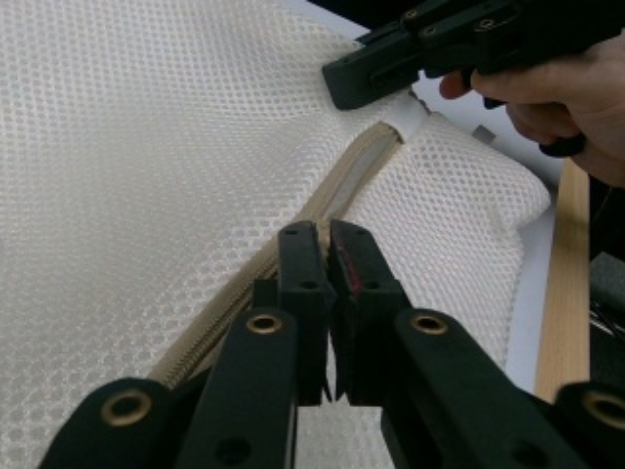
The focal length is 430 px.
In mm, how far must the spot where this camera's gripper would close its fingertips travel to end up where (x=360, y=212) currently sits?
63

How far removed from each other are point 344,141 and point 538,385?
14.9 centimetres

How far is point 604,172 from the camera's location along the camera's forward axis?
0.24 m

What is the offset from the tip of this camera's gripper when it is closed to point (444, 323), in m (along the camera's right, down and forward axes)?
(0.021, 0.007, -0.044)

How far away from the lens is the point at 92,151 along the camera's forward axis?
7.25 inches

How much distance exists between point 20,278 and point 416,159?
166 mm

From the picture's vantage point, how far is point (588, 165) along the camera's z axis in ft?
0.78

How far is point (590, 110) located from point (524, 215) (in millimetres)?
54

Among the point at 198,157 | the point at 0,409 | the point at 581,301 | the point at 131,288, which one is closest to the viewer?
the point at 0,409

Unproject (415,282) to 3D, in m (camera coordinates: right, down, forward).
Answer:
(0.039, 0.018, 0.167)

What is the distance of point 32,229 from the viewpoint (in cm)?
15.7

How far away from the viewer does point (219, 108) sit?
8.25 inches

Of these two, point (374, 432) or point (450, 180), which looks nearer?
point (374, 432)

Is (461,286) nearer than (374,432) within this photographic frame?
No

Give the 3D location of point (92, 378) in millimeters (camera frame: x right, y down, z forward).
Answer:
(-61, 40, 112)

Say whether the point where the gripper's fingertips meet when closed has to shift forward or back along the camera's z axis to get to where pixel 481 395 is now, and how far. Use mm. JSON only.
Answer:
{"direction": "back", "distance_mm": 59}

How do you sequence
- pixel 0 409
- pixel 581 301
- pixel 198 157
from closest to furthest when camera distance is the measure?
pixel 0 409, pixel 198 157, pixel 581 301

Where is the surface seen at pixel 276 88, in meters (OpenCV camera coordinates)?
(-0.018, -0.072, 0.210)

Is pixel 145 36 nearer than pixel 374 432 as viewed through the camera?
No

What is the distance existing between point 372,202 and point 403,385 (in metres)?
0.12

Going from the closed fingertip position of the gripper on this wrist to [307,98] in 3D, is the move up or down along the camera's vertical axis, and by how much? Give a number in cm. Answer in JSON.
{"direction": "up", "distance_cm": 7.4}

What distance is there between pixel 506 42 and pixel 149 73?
0.534 feet

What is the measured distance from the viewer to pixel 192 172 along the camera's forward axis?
18.7 centimetres

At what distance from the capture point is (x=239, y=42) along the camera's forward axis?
21.2 cm

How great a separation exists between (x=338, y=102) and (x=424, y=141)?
0.144 ft

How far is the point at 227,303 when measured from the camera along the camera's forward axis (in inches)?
5.06

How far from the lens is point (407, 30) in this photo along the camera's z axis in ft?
0.64
